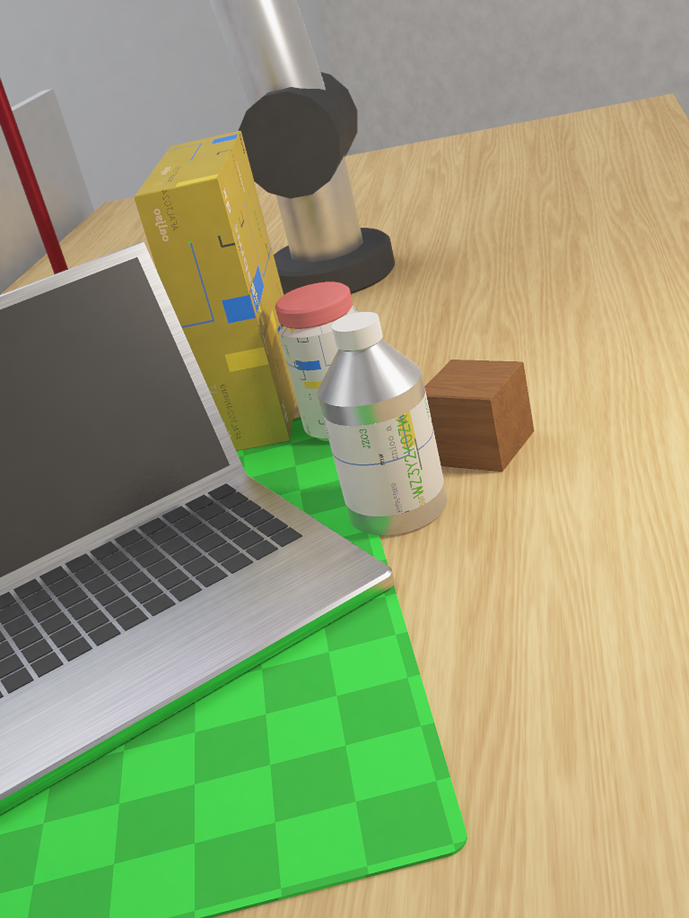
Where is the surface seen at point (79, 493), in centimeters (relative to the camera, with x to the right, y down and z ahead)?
(-18.6, 2.4, 76.3)

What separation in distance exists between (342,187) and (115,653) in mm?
647

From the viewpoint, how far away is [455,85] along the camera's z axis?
4521mm

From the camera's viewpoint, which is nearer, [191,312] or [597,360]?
[191,312]

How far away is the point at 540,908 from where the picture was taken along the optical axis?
0.446 m

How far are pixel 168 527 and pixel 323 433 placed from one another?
151 millimetres

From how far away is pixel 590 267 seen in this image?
106.7 centimetres

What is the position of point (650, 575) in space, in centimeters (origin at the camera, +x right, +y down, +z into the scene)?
(17.5, 6.6, 62.2)

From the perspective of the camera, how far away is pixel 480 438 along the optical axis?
29.68 inches

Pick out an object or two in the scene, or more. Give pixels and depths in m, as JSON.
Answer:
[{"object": "cube", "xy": [480, 413], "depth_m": 0.743}]

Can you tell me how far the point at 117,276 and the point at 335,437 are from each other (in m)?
0.211

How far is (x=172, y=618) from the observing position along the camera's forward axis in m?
0.666

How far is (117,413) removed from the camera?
0.776 m

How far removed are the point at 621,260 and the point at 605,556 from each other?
502 mm

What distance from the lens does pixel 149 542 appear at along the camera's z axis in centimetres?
75.2

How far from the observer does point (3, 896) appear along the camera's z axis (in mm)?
514

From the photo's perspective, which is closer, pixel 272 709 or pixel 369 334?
pixel 272 709
